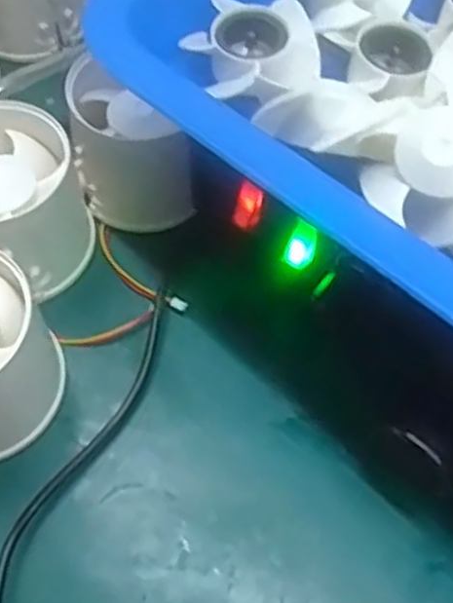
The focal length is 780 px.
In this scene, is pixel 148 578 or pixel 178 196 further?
pixel 178 196

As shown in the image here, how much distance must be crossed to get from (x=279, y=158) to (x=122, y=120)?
0.095 m

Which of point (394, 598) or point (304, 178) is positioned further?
point (394, 598)

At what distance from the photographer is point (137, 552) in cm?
24.7

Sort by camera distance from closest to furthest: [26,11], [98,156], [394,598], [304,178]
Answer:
[304,178] → [394,598] → [98,156] → [26,11]

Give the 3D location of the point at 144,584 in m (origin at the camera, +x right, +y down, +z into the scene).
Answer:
(-0.024, 0.083, 0.243)

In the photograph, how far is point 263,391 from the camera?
0.272m

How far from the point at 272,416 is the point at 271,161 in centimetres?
9.8

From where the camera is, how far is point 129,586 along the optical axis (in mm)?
243

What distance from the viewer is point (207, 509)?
25.3 cm

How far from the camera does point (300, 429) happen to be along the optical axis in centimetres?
26.6

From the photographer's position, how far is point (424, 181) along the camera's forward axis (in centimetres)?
19.5

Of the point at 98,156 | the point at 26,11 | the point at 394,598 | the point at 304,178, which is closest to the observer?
the point at 304,178

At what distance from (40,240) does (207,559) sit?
11.9cm

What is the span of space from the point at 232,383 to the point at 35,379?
6.8cm

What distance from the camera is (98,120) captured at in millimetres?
279

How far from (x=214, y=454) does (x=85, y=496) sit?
43 mm

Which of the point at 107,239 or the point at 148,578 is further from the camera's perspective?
the point at 107,239

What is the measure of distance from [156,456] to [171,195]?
0.094m

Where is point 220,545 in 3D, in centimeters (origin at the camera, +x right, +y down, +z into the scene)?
(-0.2, 7.3, 24.9)

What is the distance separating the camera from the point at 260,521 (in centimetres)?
25.2

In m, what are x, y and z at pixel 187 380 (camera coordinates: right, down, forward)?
(-0.014, 0.027, 0.277)

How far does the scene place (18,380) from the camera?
0.895 feet
